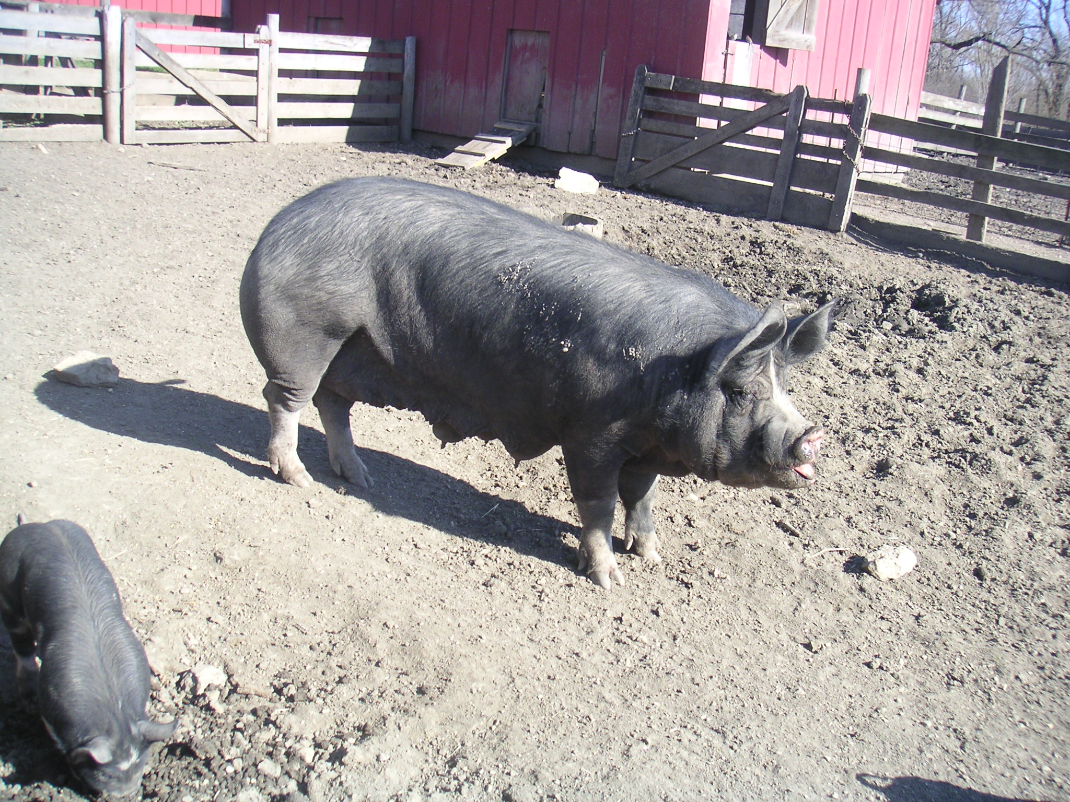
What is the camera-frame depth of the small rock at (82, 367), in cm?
421.2
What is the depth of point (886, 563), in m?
3.097
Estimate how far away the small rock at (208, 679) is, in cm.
234.6
